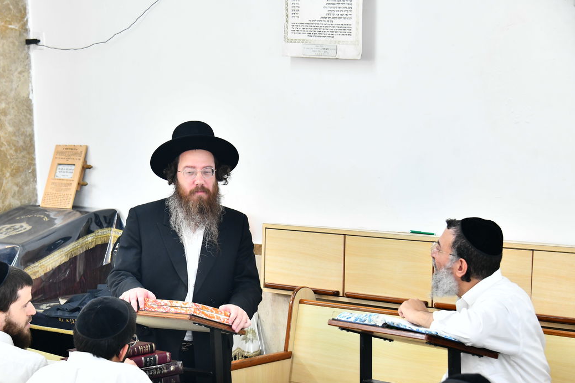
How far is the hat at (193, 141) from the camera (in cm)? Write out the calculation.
Edge pixels: (149, 162), (237, 150)
Physical span ≈ 33.6 cm
Span in pixels = sqrt((237 - 149)^2 + (162 - 150)^2) = 89 px
Focal length ≈ 1550 px
Distance = focal length * physical span / span in pixels = 1550 * 33.6 / 89 = 585.2 cm
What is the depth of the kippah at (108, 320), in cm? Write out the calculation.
Edge pixels: (76, 319), (134, 319)
Physical span ≈ 16.2 cm
Span in pixels = 134 - 76 = 58 px
Distance = focal length * physical span / span in pixels = 1550 * 16.2 / 58 = 432.9 cm
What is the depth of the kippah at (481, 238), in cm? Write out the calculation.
Edge pixels: (461, 233), (502, 233)
Physical span ≈ 13.3 cm
Span in pixels = 502 - 461 = 41 px
Distance = focal length * physical span / span in pixels = 1550 * 13.3 / 41 = 502.8 cm
